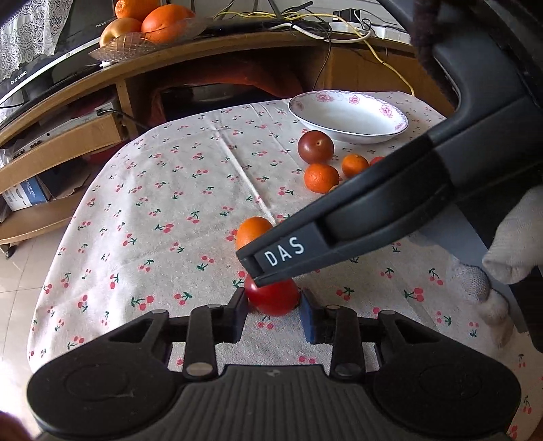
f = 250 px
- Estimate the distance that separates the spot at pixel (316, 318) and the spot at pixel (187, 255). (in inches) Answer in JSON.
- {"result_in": 5.0}
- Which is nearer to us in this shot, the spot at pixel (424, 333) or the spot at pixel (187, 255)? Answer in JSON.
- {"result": "spot at pixel (424, 333)"}
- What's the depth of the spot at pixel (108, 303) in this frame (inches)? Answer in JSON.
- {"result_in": 6.8}
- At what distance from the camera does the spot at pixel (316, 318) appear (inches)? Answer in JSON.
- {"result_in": 4.3}
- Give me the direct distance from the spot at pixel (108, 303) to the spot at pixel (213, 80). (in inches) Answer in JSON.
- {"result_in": 17.4}
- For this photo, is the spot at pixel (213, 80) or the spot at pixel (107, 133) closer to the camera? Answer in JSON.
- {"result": "spot at pixel (107, 133)"}
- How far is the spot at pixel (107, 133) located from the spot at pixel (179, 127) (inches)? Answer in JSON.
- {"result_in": 5.5}
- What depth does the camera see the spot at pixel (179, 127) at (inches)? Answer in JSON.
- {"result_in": 14.6}
